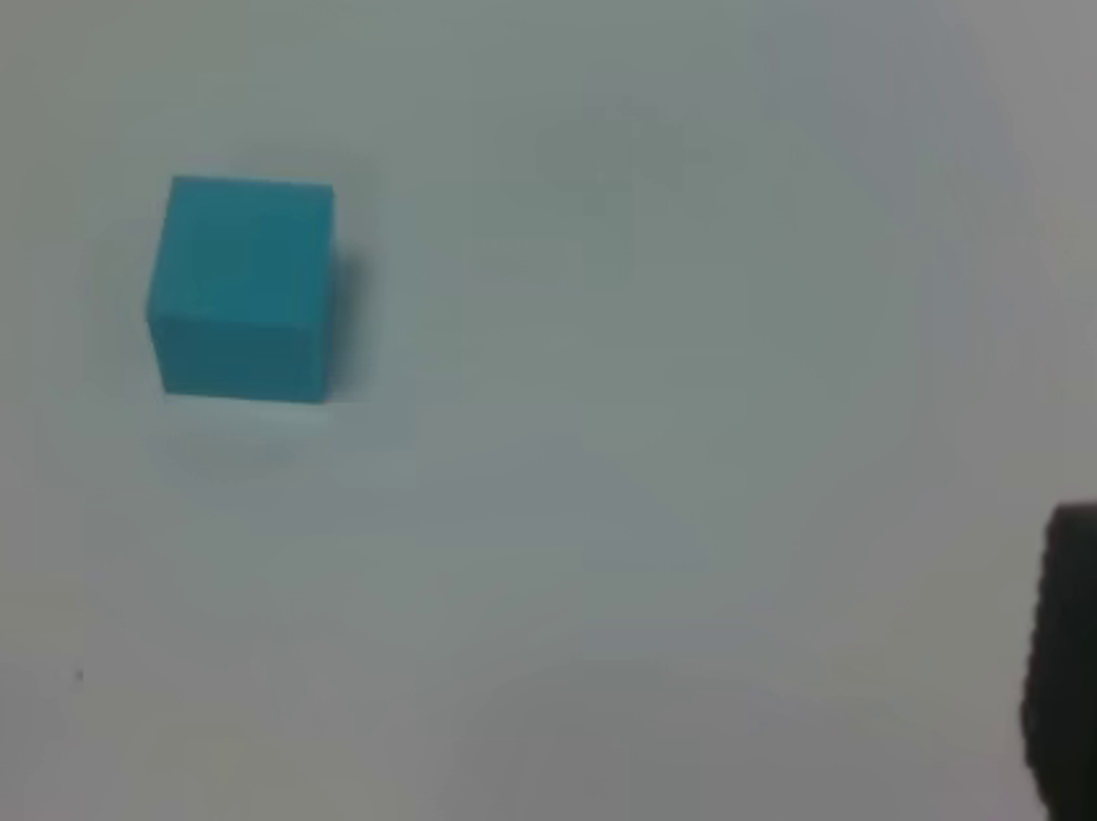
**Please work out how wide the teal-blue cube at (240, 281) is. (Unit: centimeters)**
4.2 cm.

